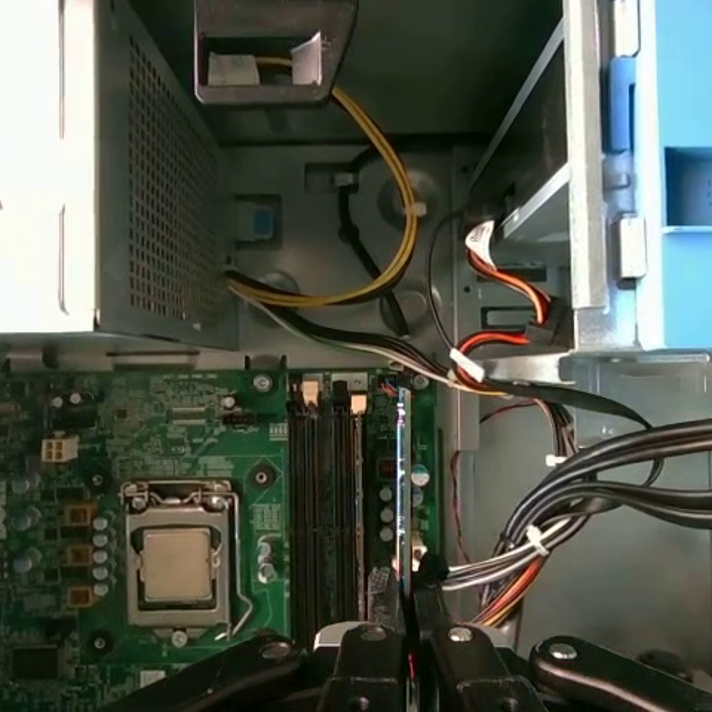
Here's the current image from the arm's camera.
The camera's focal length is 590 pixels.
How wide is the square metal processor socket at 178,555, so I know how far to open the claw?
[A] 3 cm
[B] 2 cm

A

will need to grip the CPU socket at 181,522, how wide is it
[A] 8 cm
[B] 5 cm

B

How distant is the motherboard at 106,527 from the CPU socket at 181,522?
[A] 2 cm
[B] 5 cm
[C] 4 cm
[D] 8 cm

C

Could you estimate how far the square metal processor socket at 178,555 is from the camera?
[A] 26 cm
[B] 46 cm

A

